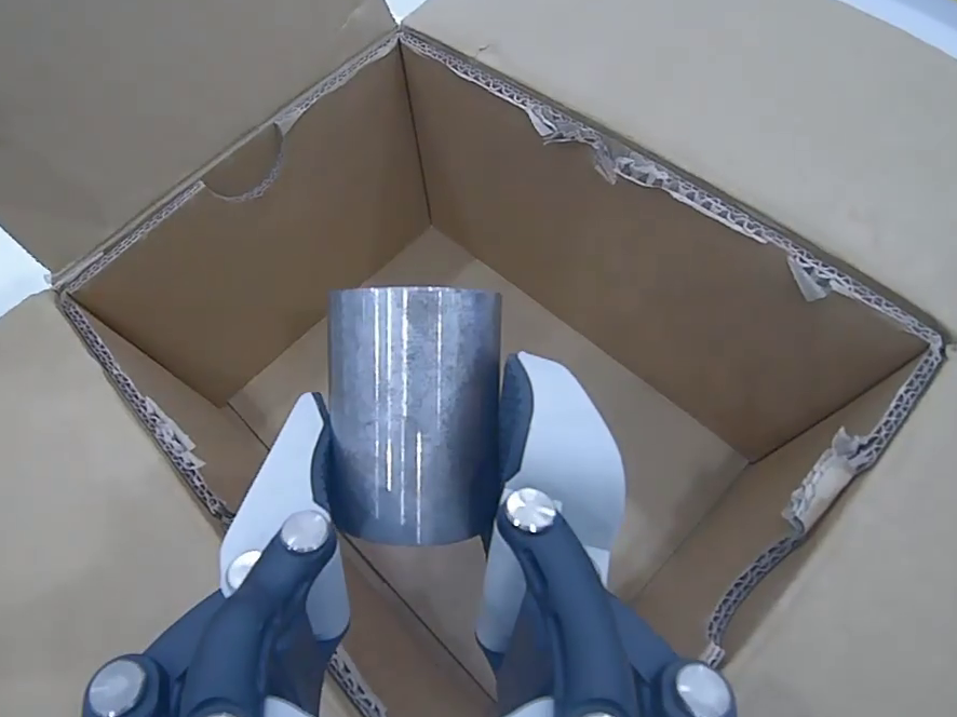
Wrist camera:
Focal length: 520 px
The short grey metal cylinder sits 0.101m from the camera.
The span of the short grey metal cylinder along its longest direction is 0.050m.
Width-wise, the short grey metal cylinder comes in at 0.034m.
